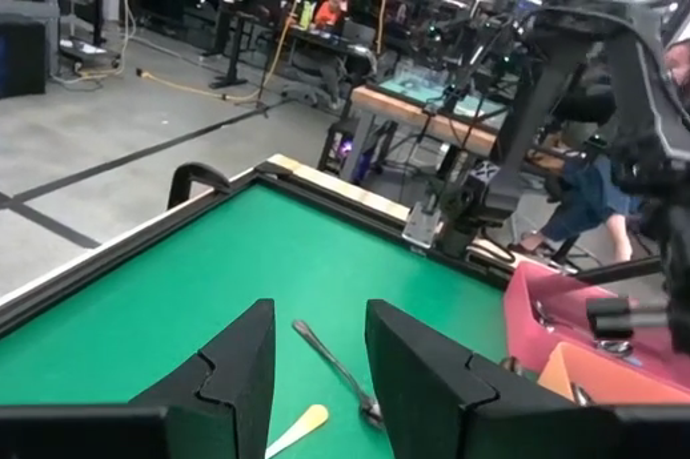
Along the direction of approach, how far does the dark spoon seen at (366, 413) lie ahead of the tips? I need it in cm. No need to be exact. 24 cm or so.
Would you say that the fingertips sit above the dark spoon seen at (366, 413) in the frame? Yes.
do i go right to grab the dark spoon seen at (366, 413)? Yes.
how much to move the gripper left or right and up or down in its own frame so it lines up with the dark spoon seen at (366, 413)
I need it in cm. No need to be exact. Move the gripper 7 cm right and 24 cm down.
